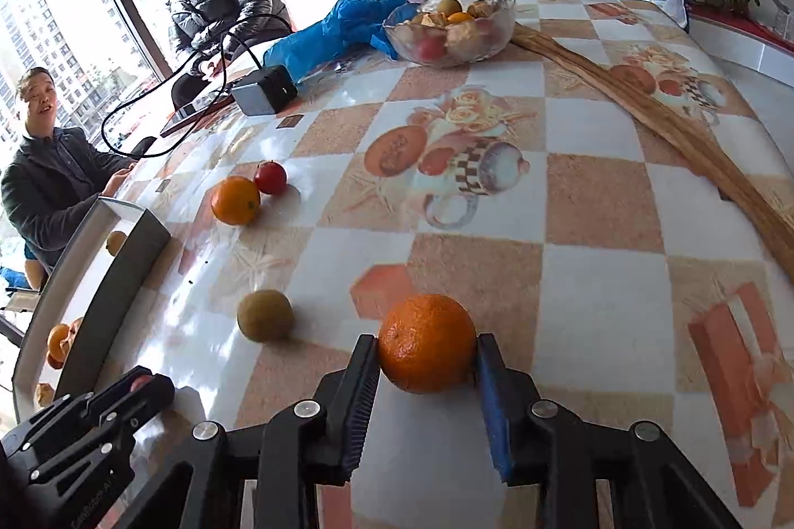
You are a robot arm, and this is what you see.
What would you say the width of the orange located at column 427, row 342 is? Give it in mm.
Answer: 32 mm
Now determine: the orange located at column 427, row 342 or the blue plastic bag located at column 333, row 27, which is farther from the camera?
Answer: the blue plastic bag
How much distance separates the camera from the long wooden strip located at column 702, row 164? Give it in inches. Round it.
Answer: 6 in
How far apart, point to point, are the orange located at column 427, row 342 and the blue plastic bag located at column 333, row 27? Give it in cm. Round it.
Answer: 36 cm
